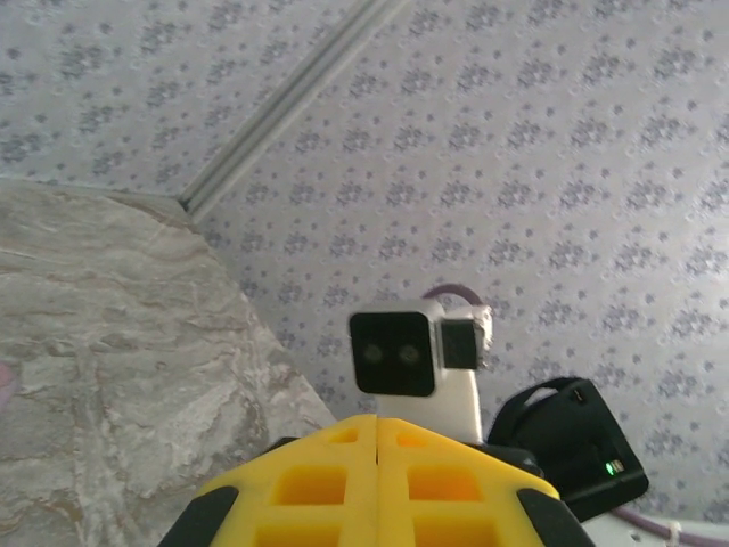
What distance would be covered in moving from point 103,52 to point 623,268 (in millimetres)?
696

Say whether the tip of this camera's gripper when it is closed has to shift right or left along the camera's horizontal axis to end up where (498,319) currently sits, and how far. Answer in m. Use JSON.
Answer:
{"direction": "right", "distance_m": 0.193}

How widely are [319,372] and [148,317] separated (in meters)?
0.32

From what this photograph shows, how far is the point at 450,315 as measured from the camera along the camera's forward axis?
8.31 inches

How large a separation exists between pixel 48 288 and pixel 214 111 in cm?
35.9

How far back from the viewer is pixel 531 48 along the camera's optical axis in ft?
2.09

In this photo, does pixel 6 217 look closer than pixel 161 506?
No

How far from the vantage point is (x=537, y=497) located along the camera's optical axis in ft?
0.20

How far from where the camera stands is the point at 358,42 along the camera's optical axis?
70.8 centimetres

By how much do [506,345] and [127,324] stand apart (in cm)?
51.5

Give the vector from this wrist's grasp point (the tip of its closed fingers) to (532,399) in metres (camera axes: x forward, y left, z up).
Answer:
(0.184, -0.100, -0.043)

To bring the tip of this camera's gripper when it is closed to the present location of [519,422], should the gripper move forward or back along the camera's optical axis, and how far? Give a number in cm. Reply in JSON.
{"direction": "forward", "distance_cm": 16.6}

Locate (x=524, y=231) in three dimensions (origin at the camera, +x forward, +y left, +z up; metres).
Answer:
(0.657, -0.227, 0.062)

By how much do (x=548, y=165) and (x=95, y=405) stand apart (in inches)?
24.66

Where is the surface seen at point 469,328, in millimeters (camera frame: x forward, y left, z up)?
(200, -45, -24)

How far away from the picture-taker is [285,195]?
0.78 meters

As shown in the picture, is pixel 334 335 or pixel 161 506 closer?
pixel 161 506

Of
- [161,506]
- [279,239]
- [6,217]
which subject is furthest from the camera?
[279,239]

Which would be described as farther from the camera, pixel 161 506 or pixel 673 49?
pixel 673 49

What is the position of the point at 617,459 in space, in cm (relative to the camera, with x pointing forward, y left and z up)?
(22.9, -12.9, -9.6)

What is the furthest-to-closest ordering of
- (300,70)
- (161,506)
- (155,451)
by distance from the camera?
(300,70)
(155,451)
(161,506)

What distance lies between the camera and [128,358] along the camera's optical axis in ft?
1.57

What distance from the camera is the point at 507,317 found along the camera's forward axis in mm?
673

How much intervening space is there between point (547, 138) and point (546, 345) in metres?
0.30

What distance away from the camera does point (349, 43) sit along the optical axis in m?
0.71

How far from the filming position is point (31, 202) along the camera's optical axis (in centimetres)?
51.4

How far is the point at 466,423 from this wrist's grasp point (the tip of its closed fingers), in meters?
0.12
